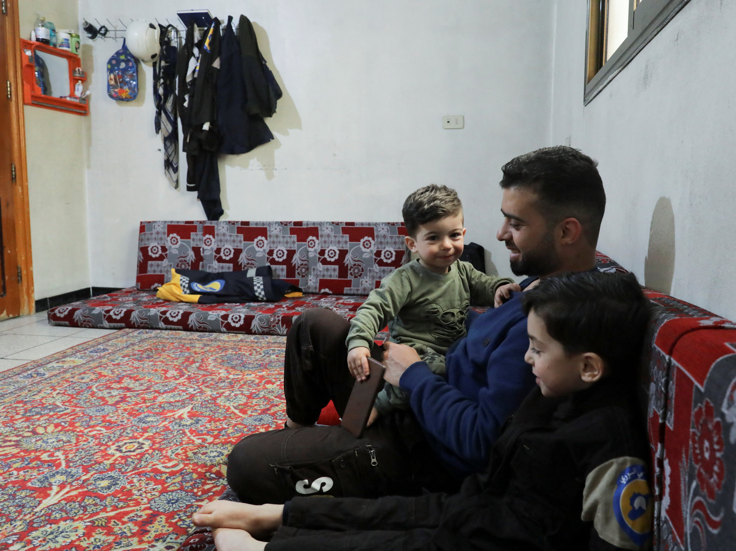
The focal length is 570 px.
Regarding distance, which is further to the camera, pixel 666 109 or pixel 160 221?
pixel 160 221

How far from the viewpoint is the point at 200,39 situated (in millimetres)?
4113

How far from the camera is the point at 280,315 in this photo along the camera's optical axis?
3.41 metres

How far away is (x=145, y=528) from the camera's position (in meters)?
1.42

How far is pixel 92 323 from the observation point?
364 cm

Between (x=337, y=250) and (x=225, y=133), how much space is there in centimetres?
117

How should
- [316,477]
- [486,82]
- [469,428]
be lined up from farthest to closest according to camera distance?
[486,82] > [316,477] > [469,428]

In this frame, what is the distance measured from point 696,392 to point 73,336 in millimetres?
3608

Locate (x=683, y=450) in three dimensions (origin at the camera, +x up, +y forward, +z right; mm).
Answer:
(-182, 590, 328)

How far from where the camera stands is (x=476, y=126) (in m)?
3.92

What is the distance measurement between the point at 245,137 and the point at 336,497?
334 centimetres

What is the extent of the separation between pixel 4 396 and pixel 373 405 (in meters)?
1.90

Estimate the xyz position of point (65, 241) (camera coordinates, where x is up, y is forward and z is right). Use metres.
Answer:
(0.26, 4.35, -2.31)

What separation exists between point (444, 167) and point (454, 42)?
33.2 inches

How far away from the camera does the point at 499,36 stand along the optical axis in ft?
12.6

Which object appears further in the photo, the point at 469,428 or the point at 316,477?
the point at 316,477

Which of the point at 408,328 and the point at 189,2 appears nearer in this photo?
the point at 408,328

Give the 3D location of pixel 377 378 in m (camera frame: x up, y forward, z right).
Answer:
(-0.23, 1.25, 0.02)

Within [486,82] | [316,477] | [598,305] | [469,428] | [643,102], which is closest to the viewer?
[598,305]

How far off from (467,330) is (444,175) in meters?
2.60

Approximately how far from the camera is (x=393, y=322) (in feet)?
5.43

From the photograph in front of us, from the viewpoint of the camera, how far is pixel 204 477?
1700mm

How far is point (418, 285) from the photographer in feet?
5.14
